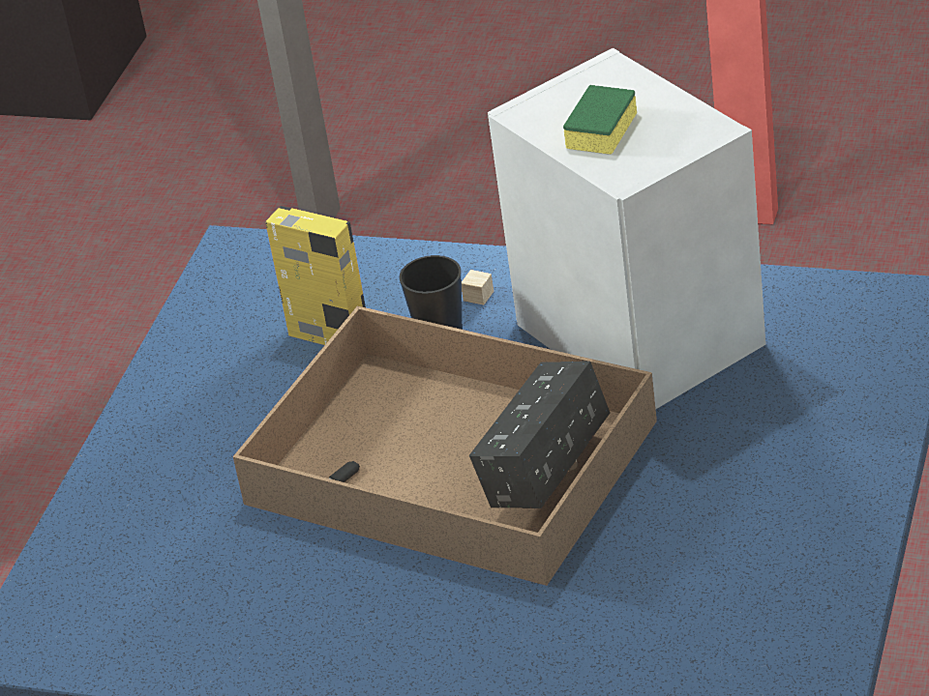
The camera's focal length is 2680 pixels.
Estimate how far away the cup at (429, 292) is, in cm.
329.1
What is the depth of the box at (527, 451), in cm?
324.4
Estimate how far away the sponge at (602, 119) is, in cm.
307.5
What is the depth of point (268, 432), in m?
3.177
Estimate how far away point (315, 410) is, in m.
3.271
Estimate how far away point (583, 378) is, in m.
3.110
